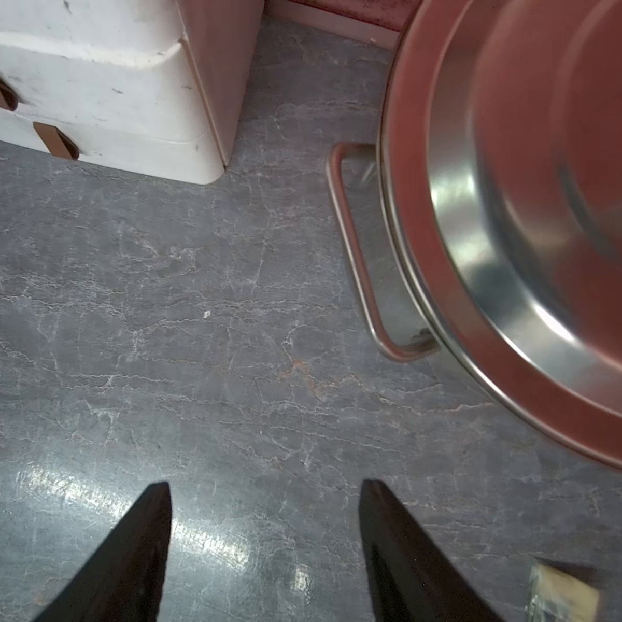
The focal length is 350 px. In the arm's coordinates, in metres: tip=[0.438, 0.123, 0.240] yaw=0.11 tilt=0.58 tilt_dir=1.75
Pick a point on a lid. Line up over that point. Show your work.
Lid: pixel (577, 296)
Going straight down, the gripper lands at: (273, 395)
Error right in the picture: about 0.126 m
Error up in the picture: about 0.059 m
Picture right, in the arm's axes = (cos(yaw), sin(yaw)) = (cos(0.11), sin(0.11)) = (0.994, 0.110)
Picture up, in the arm's axes = (-sin(yaw), cos(yaw)) = (-0.110, 0.994)
Move = error right * picture right + error up * picture up = 0.126 * (0.994, 0.110) + 0.059 * (-0.110, 0.994) = (0.119, 0.073) m
New position = tip + move = (0.438, 0.123) + (0.119, 0.073) = (0.557, 0.196) m
Length of the move = sqrt(0.119^2 + 0.073^2) = 0.140 m
Already lined up (within 0.02 m)? 0.140 >= 0.02, so no
